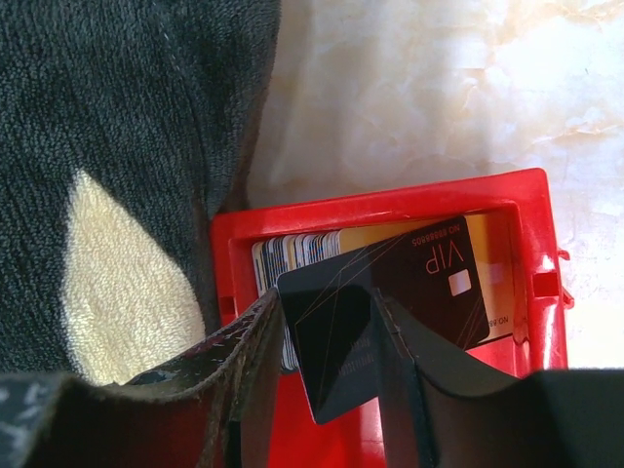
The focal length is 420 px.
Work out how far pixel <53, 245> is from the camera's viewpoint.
I'd say 12.0 centimeters.
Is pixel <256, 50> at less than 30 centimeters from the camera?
yes
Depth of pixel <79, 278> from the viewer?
Approximately 12.4 centimeters.
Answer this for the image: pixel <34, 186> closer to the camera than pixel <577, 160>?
yes
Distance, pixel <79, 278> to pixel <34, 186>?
Roughly 2.7 centimeters in a straight line.
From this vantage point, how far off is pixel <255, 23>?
I'd say 13.8 centimeters.
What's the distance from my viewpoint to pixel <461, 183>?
It's 13.8 centimeters away.
